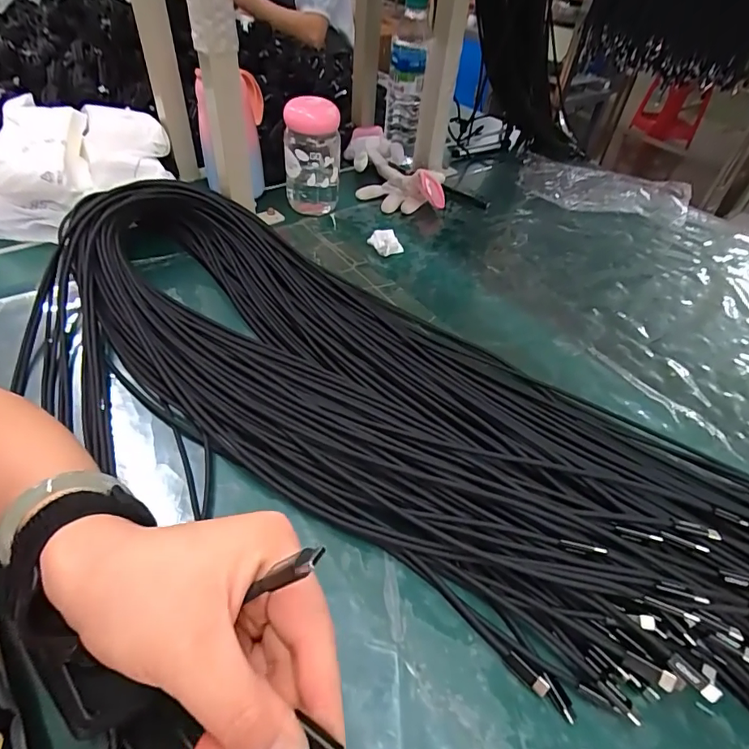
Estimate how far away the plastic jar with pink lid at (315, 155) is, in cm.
59.7
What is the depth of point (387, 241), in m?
0.570
